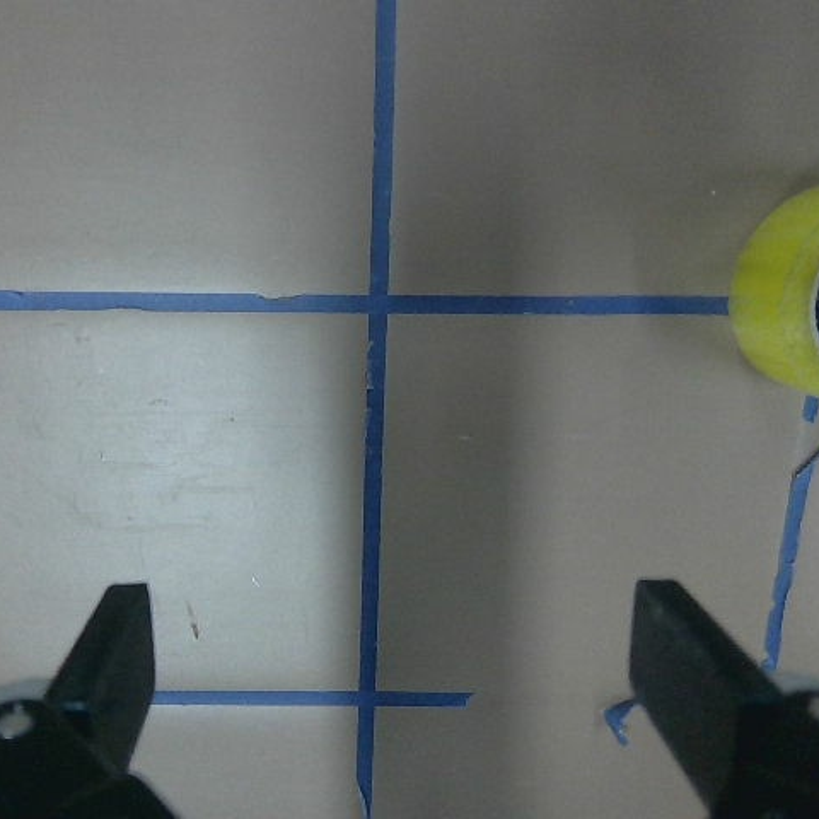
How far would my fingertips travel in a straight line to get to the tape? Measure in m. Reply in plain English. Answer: Distance from the fingertips to the tape: 0.314 m.
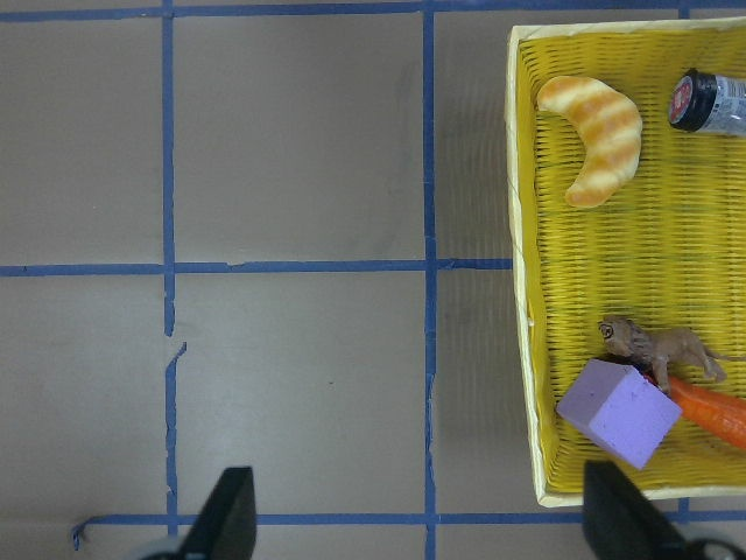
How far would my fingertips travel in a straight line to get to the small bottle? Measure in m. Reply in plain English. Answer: Distance from the fingertips to the small bottle: 0.432 m.
